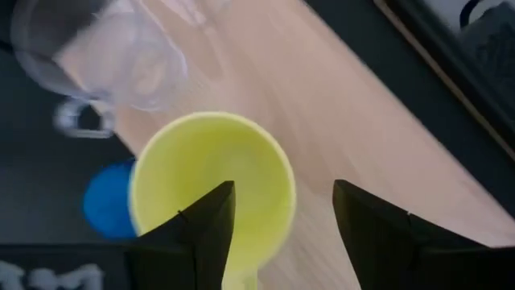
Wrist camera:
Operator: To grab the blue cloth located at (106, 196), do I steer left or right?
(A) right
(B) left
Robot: (B)
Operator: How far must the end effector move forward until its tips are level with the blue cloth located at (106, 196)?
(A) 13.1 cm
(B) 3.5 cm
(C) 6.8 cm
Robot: (A)
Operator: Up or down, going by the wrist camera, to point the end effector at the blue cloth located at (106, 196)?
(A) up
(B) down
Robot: (B)
